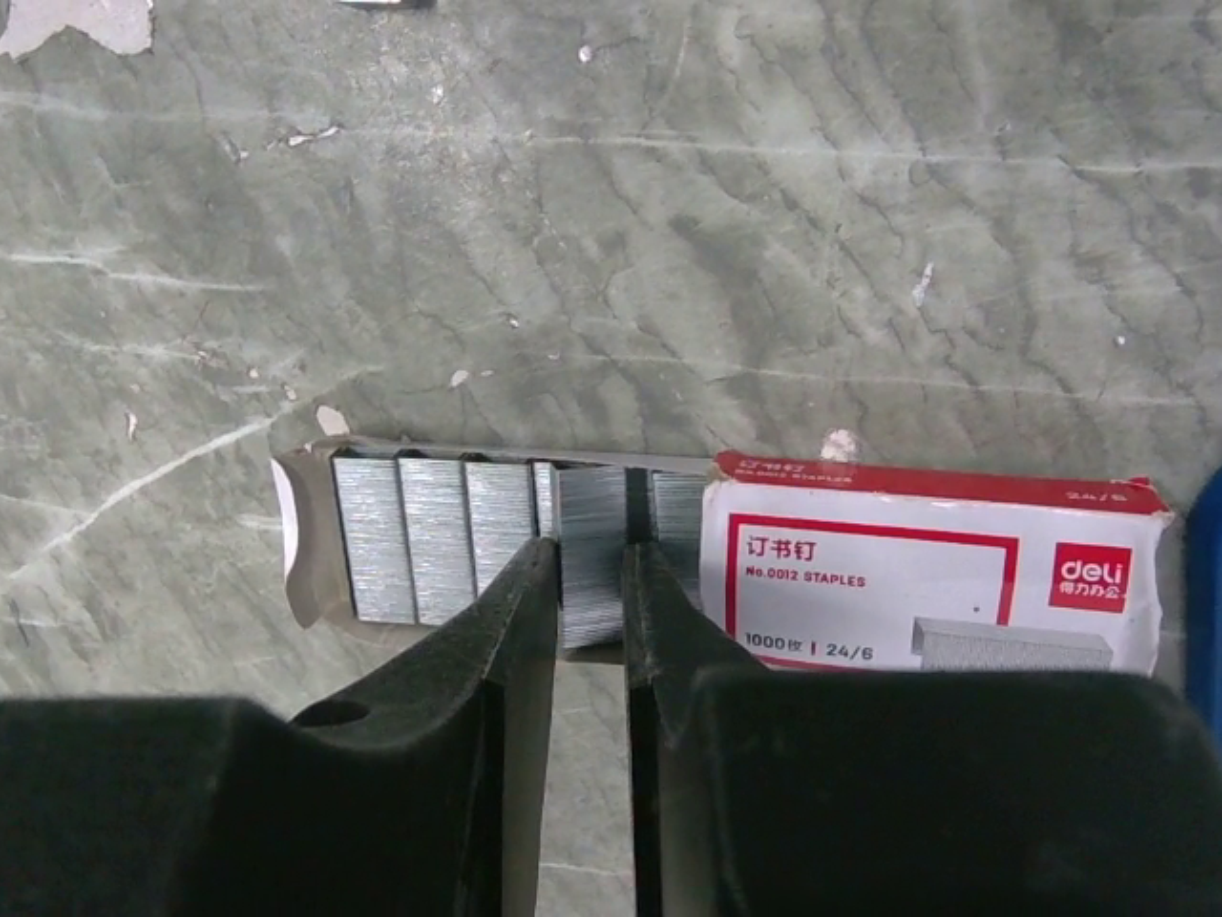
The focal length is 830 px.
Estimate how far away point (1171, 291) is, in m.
0.123
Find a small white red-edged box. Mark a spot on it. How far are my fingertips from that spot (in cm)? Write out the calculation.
Where the fingertips would meet: pixel (593, 559), depth: about 14.9 cm
Small white red-edged box: pixel (877, 568), depth: about 13.6 cm
Ahead = object depth - fingertip depth = 13.6 - 14.9 = -1.3 cm
Right of the fingertips: about 4.7 cm
Down from the fingertips: about 0.0 cm
Distance = sqrt(ahead^2 + right^2 + down^2) = sqrt((-1.3)^2 + 4.7^2 + 0.0^2) = 4.9 cm
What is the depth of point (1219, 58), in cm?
11.3
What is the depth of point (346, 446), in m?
0.159
